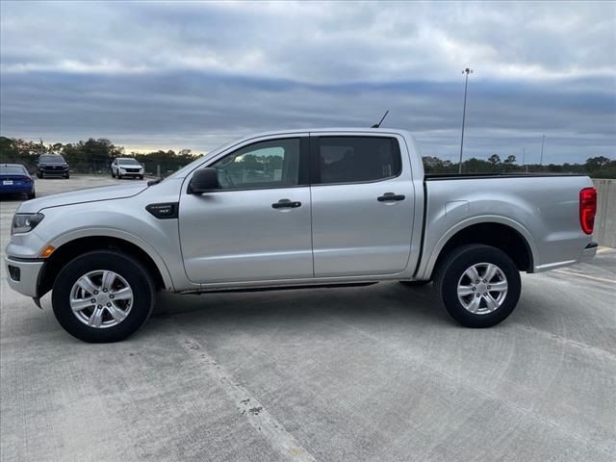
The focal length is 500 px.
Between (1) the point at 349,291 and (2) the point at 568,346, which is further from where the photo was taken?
(1) the point at 349,291

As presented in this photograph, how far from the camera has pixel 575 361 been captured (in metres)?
3.99

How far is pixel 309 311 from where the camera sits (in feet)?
17.5

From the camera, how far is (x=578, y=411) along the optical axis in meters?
3.19

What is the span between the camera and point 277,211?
4.49 meters

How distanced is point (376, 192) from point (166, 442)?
2741mm

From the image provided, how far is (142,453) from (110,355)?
1.59m

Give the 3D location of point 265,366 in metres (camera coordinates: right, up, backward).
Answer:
(-0.33, -1.06, -3.94)

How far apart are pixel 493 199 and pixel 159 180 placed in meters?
3.14

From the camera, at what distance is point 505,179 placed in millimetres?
4805

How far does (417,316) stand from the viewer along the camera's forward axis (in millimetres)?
5184

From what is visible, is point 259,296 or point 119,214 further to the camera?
point 259,296

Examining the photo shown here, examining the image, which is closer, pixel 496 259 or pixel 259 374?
pixel 259 374

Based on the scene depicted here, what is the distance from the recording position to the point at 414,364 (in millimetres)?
3932

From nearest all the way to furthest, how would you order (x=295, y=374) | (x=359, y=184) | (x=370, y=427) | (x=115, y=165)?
(x=370, y=427)
(x=295, y=374)
(x=359, y=184)
(x=115, y=165)

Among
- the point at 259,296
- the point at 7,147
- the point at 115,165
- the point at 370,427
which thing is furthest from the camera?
the point at 7,147

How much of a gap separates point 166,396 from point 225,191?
1.83m

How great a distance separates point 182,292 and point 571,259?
12.3 ft

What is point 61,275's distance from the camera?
4.31 metres

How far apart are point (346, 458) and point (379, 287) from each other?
377cm

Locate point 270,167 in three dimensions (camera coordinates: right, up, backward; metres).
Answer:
(-0.34, 0.59, -4.70)

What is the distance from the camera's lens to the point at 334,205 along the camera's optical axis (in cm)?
455

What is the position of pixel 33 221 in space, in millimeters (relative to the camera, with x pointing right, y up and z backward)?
(-2390, 80, -4387)
